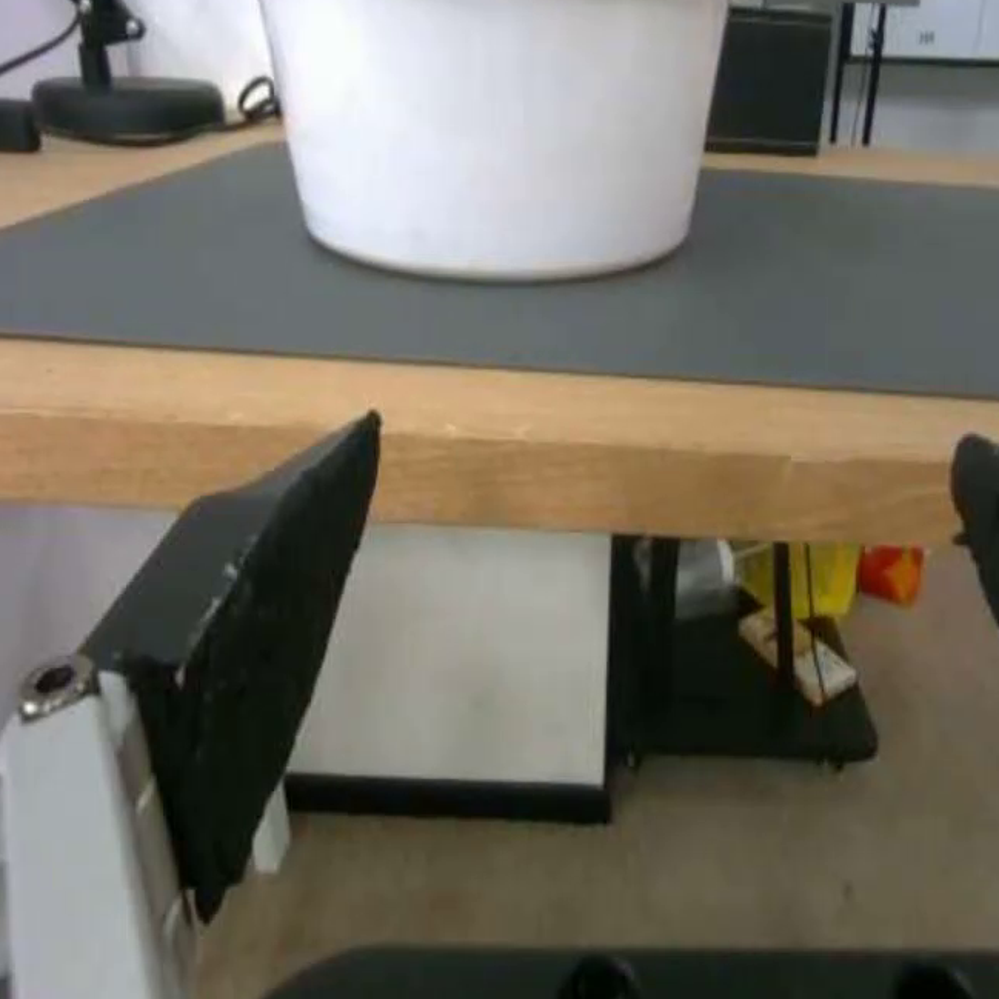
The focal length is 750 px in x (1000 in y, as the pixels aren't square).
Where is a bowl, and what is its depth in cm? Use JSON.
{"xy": [491, 111], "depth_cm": 28.6}
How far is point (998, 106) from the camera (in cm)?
292.6
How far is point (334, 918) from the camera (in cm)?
101.8
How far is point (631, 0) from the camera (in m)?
0.284
